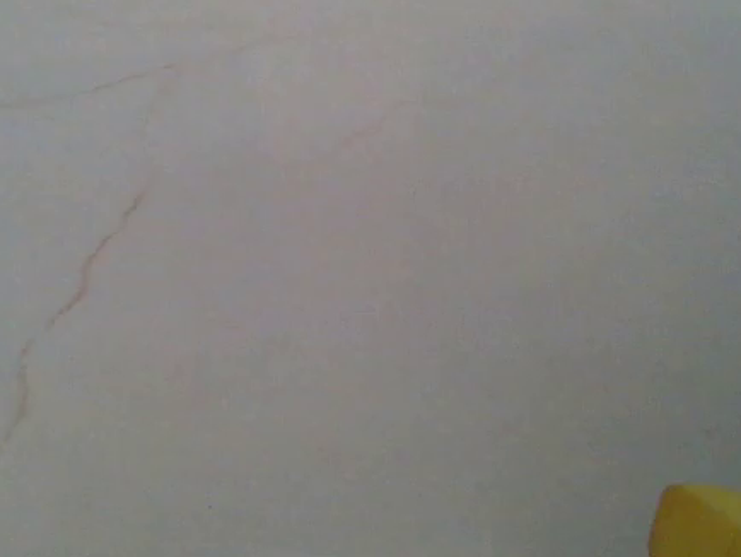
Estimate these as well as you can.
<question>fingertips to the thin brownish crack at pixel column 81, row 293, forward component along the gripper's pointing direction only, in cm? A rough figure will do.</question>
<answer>11 cm</answer>
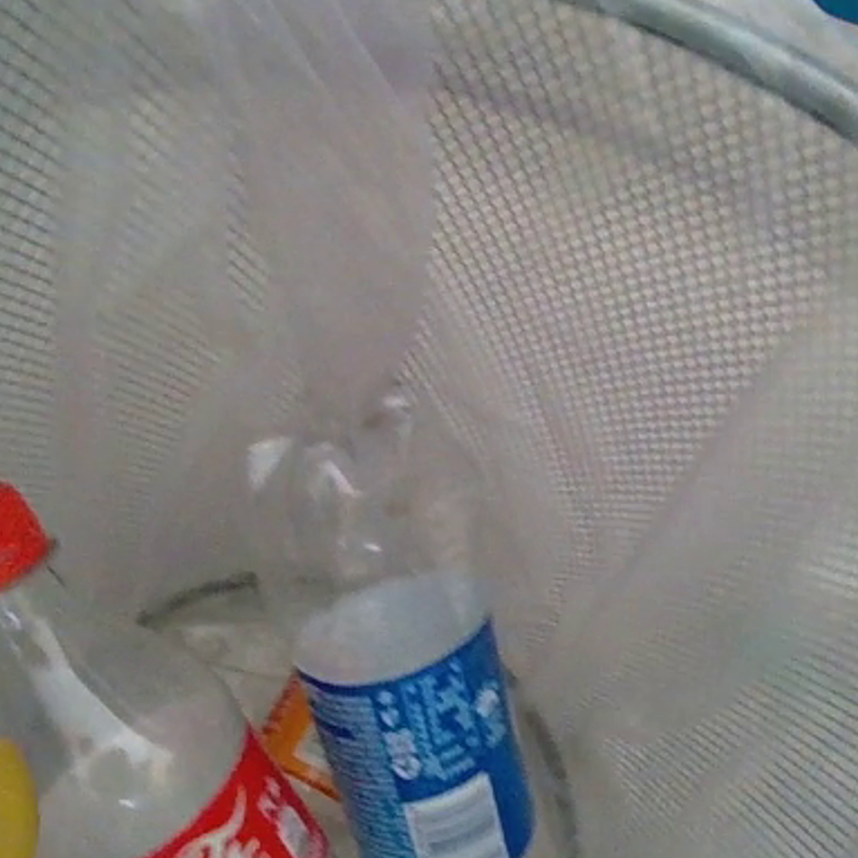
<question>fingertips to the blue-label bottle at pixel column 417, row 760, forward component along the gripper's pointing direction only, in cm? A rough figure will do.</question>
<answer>11 cm</answer>
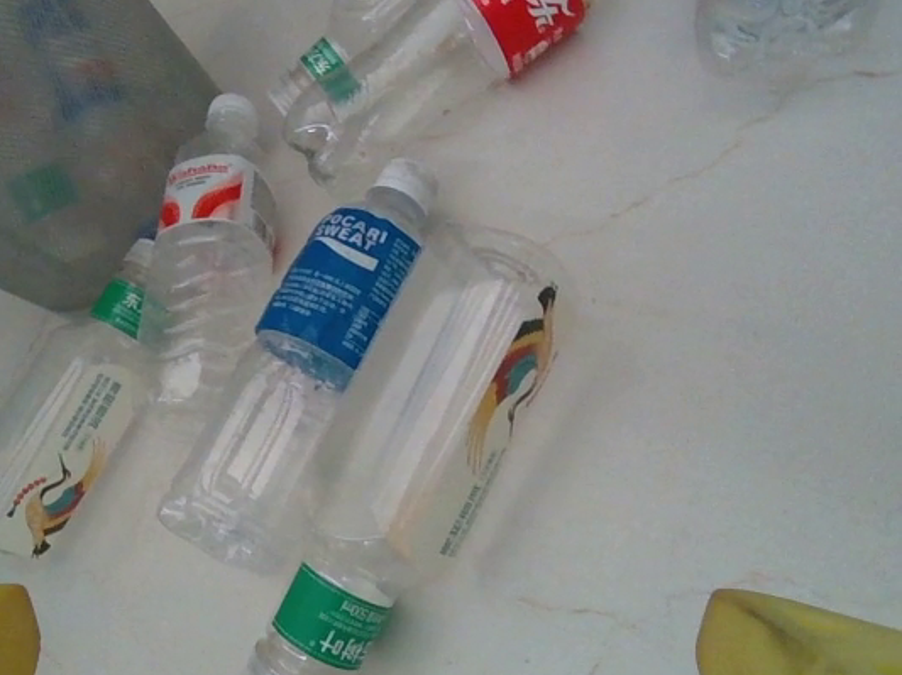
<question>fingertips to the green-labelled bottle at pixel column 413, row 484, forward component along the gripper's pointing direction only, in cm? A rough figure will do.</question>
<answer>13 cm</answer>
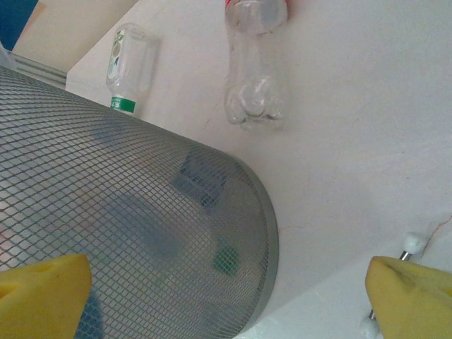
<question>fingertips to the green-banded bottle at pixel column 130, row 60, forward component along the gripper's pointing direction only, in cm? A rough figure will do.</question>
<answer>39 cm</answer>
